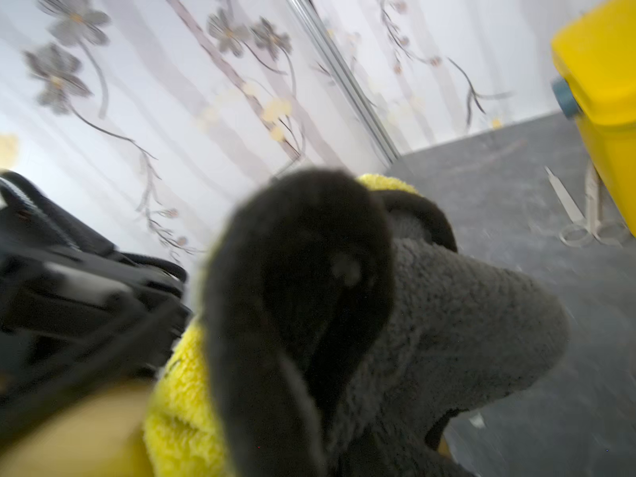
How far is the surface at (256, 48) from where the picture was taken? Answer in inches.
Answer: 25.9 inches
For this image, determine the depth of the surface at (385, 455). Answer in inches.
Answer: 2.7 inches
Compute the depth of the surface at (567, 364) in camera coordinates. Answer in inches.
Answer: 8.8 inches
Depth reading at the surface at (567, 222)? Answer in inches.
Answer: 12.1 inches
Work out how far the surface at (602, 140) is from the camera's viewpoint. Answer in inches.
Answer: 8.2 inches
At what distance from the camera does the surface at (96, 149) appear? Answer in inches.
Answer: 21.6 inches
